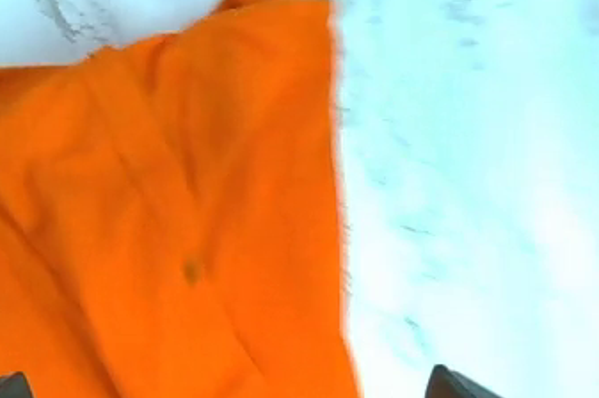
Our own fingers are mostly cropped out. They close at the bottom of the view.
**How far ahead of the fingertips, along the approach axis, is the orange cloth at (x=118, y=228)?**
11.6 cm or so.

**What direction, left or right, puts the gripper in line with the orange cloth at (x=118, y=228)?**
My answer: left.

